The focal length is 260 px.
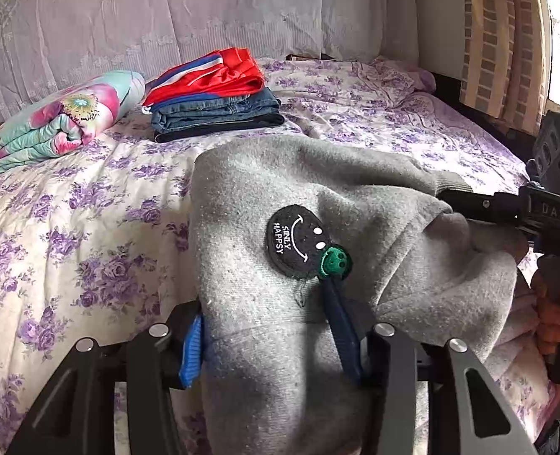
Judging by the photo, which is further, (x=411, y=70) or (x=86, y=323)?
(x=411, y=70)

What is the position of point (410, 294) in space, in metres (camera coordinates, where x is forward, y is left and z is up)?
(0.109, -0.062, -0.032)

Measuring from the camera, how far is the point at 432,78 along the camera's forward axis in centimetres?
65.8

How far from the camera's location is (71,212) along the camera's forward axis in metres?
0.228

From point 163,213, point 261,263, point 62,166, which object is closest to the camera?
point 261,263

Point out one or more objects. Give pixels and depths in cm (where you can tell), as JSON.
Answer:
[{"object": "folded floral quilt", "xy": [59, 119], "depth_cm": 31.6}, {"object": "striped curtain", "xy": [499, 27]}, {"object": "pale lace cover", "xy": [189, 6]}, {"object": "bed", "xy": [63, 236], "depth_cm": 19.6}, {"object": "grey pants", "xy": [357, 203], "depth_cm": 13.3}]

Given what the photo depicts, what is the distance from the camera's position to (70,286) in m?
0.155

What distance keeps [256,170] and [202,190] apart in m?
0.034

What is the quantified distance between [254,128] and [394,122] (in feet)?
1.193

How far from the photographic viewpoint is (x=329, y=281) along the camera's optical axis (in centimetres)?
11.0

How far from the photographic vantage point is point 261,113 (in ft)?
1.485

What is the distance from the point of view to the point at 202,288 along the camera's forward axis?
0.102 m

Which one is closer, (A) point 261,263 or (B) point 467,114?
(A) point 261,263

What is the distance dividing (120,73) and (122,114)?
16.6 cm

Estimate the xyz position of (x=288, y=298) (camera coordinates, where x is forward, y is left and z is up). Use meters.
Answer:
(0.108, -0.004, -0.030)

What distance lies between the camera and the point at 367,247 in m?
0.120

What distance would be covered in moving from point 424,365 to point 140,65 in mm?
916

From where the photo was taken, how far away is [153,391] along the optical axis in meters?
0.050
